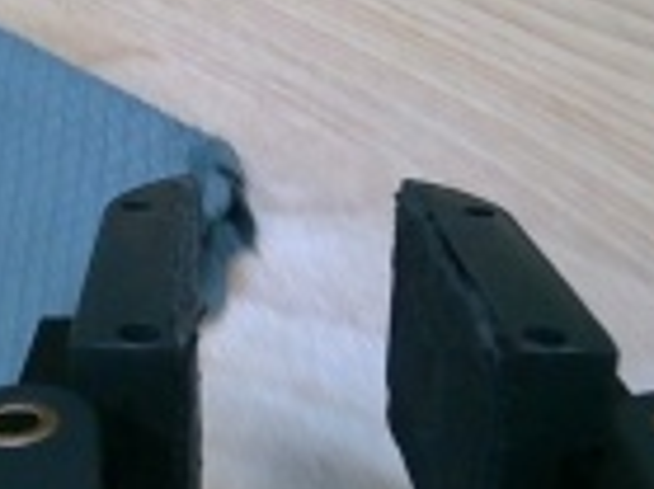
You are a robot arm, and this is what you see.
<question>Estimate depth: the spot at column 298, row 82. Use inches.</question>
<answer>6.3 in</answer>
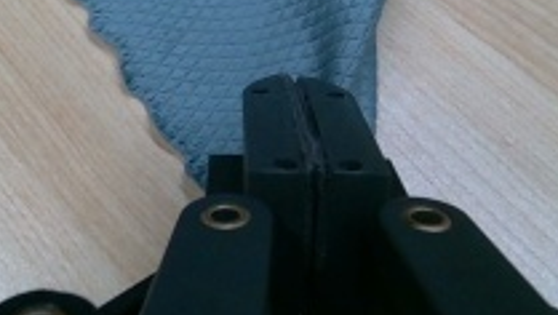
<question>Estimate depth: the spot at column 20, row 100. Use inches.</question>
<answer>4.6 in</answer>
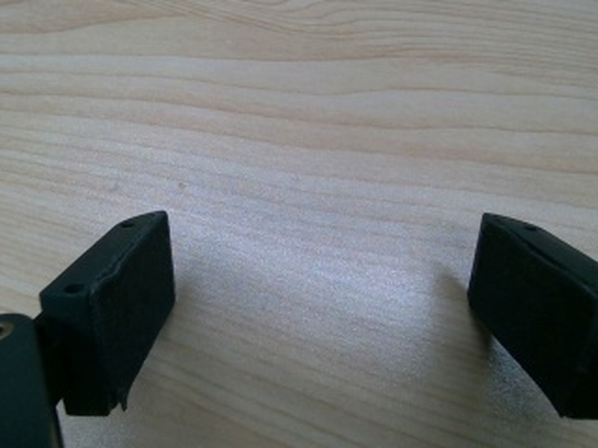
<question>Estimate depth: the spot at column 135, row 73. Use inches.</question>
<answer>5.4 in</answer>
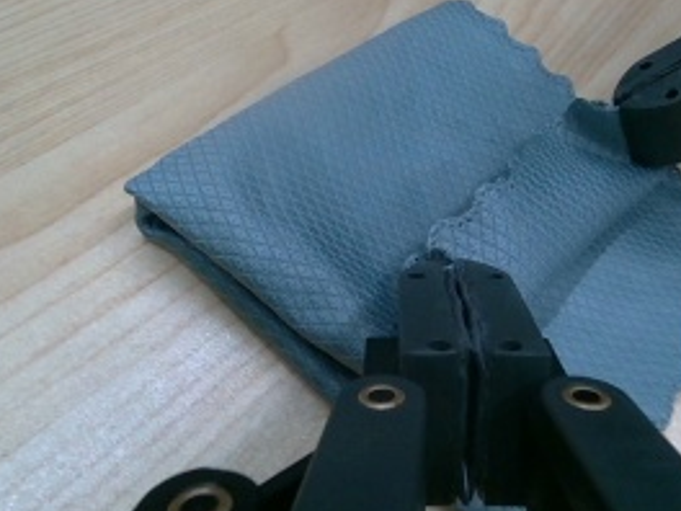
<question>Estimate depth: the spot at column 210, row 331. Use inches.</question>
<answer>4.9 in</answer>
